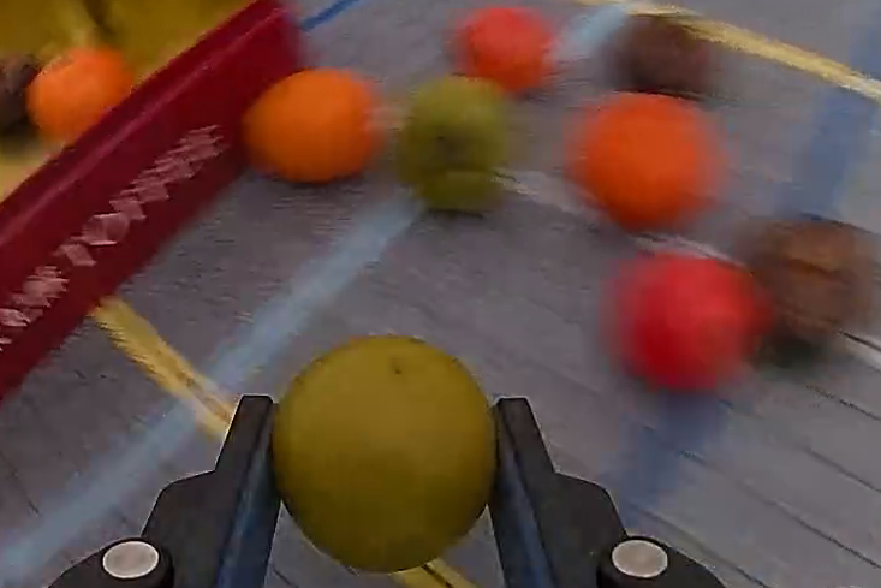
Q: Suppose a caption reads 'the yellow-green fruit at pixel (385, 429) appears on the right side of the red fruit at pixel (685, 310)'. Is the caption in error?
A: yes
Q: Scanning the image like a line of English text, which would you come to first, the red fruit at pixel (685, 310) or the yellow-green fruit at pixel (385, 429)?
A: the yellow-green fruit
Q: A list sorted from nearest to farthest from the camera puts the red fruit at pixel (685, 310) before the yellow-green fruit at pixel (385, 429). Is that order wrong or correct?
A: wrong
